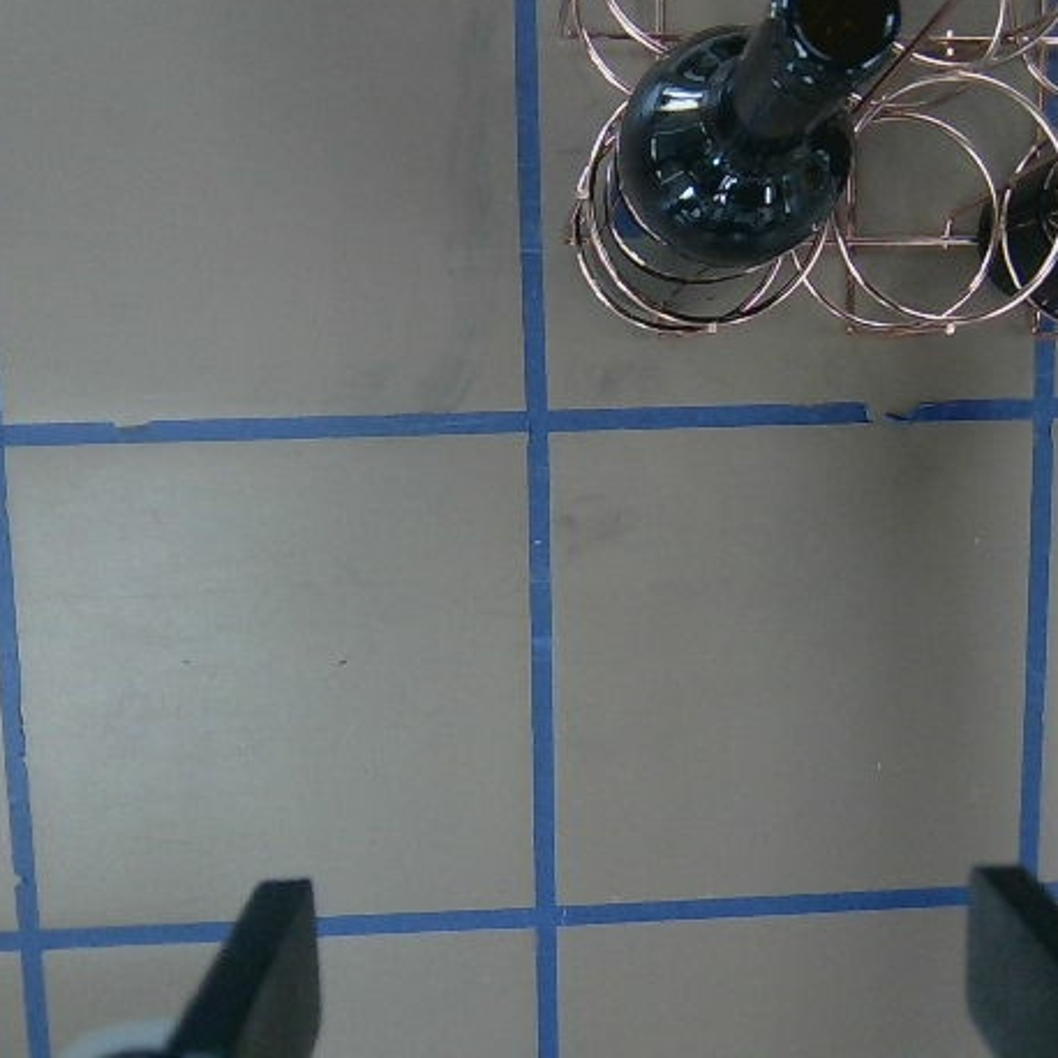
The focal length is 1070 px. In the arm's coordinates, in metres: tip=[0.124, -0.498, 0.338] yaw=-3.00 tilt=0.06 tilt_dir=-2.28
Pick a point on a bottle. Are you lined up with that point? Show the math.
Bottle: pixel (731, 158)
Going straight down, the gripper lands at: (553, 589)
Offset right in the image ~ 0.044 m
Offset up in the image ~ 0.146 m
Image right, in the arm's axes = (cos(yaw), sin(yaw)) = (cos(-3.00), sin(-3.00)) = (-0.990, -0.141)
Image up, in the arm's axes = (-sin(yaw), cos(yaw)) = (0.141, -0.990)
Move = offset right * image right + offset up * image up = 0.044 * (-0.990, -0.141) + 0.146 * (0.141, -0.990) = (-0.023, -0.151) m
Target = tip + move = (0.124, -0.498) + (-0.023, -0.151) = (0.101, -0.649) m
Length of the move = sqrt((-0.023)**2 + (-0.151)**2) = 0.153 m
Lined up (within 0.02 m)? 0.153 >= 0.02, so no
